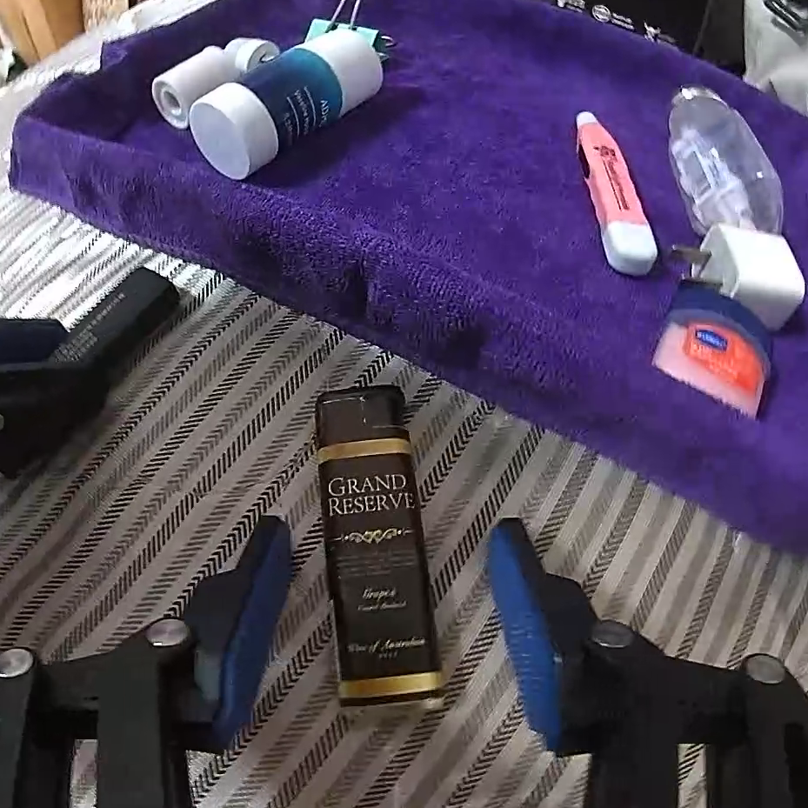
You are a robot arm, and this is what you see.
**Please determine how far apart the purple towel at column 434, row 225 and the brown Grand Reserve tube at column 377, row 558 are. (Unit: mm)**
110

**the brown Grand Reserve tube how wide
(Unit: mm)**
22

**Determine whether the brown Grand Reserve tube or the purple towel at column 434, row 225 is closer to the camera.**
brown Grand Reserve tube

